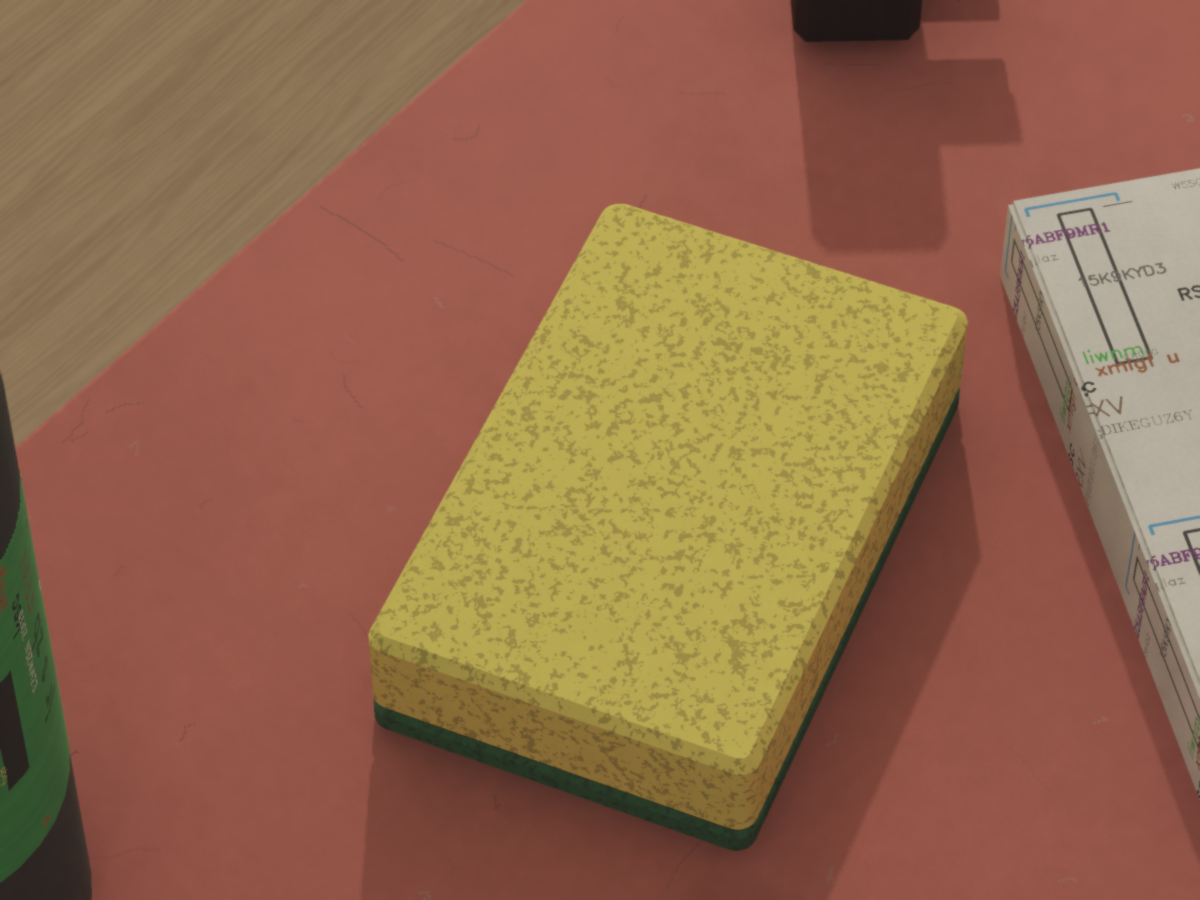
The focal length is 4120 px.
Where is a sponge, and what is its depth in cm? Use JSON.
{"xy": [670, 525], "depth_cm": 74.8}
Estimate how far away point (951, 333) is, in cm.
77.7
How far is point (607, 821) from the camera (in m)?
0.74
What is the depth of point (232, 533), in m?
0.78
